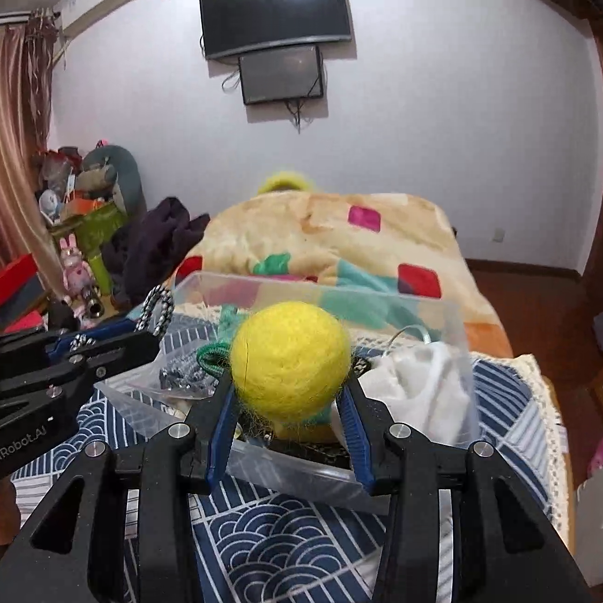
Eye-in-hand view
Can I get the width of the yellow felt ball? Tell me briefly. Answer: 1.8 in, roughly.
How far does the navy-and-white patterned cloth lie from the point of view of this shot? Answer in a sentence. Answer: That's 5.3 in.
Tell me which of the yellow felt ball and the box sits nearer to the lens. Answer in a sentence. Answer: It looks like the yellow felt ball is nearer.
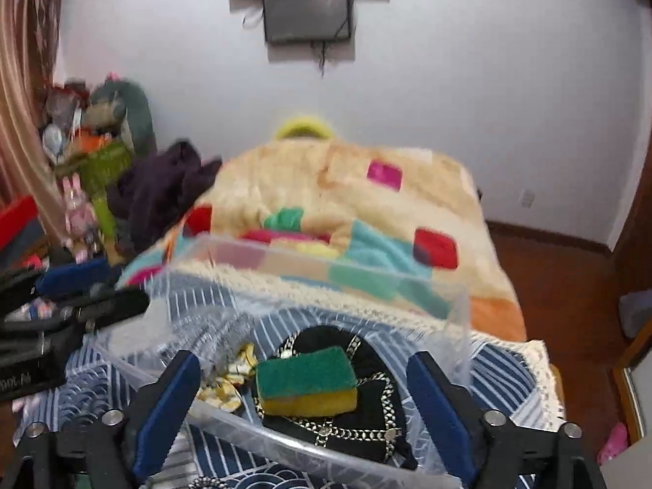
How far does the sponge lie from the point of view of this shot? Answer in a sentence. Answer: That's 7.3 in.
